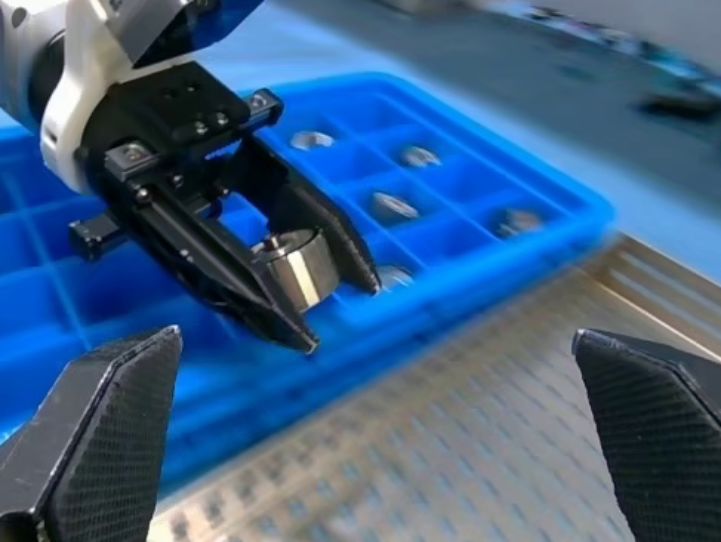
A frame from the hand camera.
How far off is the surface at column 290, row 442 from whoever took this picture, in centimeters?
Estimated at 24.9 centimeters.
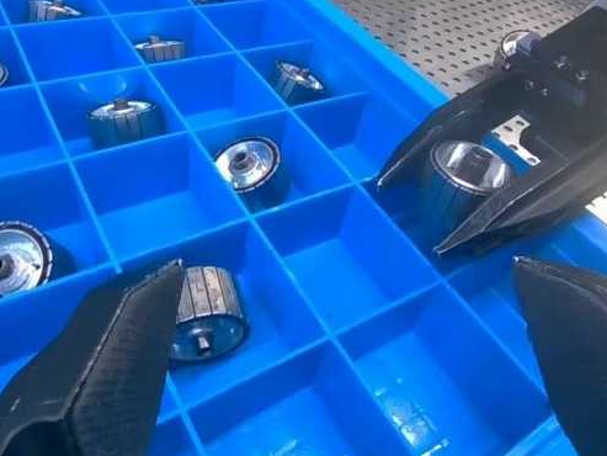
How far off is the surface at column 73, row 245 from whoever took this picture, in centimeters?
Estimated at 20.9 centimeters.
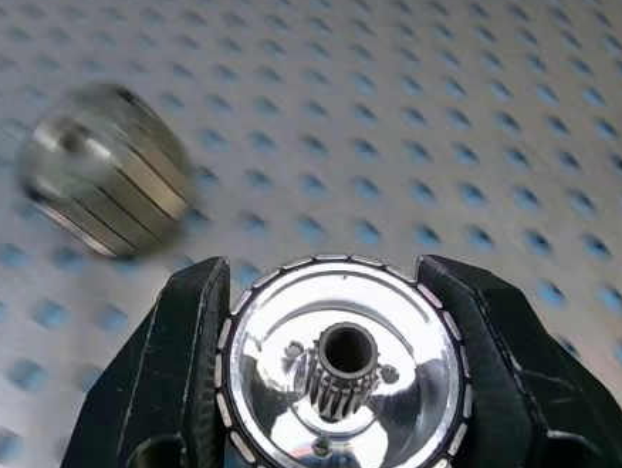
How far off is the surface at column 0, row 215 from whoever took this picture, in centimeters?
Estimated at 14.3 centimeters.
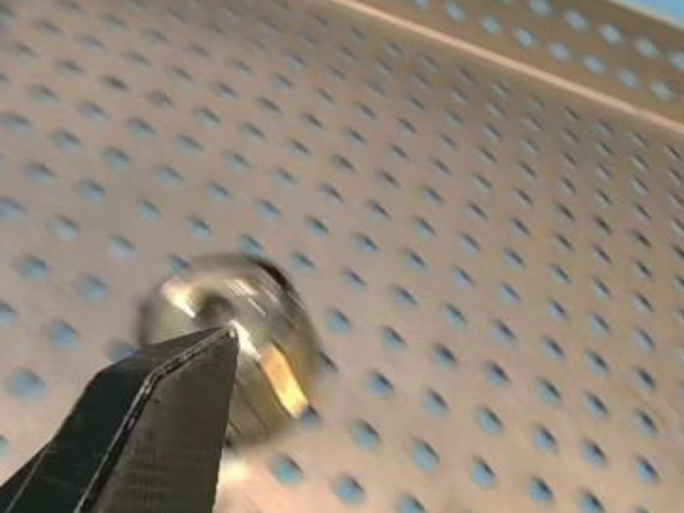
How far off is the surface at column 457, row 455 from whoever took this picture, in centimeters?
Estimated at 18.4 centimeters.
